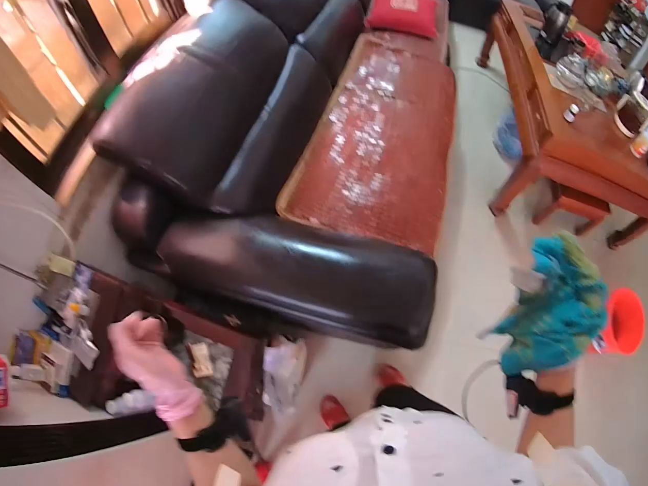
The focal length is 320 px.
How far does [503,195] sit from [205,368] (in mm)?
1448

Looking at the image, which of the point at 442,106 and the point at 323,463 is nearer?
the point at 323,463

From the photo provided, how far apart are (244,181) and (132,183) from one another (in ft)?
1.135

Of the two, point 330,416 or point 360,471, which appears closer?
point 360,471

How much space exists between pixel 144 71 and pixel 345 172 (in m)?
0.779

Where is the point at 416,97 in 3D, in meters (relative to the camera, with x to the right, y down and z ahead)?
(0.409, -0.643, 1.266)

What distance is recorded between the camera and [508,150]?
4.904ft

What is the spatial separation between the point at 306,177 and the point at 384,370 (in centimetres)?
84.1

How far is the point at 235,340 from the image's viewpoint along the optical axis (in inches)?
32.65

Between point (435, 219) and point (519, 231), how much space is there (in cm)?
74.2

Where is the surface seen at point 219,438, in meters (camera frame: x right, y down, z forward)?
(-0.140, 0.263, 0.354)

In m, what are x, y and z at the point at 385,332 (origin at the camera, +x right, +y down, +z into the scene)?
(0.163, 0.236, 0.806)

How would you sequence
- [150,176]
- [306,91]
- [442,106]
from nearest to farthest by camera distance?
[150,176]
[306,91]
[442,106]

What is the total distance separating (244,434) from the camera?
1.267ft

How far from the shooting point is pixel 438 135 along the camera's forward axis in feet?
3.918

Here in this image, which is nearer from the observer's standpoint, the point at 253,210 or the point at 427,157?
the point at 253,210

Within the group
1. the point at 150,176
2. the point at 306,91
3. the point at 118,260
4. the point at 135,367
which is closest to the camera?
the point at 135,367

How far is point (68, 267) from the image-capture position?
0.626 metres

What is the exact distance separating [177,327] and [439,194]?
983mm

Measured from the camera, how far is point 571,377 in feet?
0.986

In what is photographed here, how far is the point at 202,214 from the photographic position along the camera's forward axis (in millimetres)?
832

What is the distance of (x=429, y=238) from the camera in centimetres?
103.7

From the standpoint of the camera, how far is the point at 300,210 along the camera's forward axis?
103.3cm
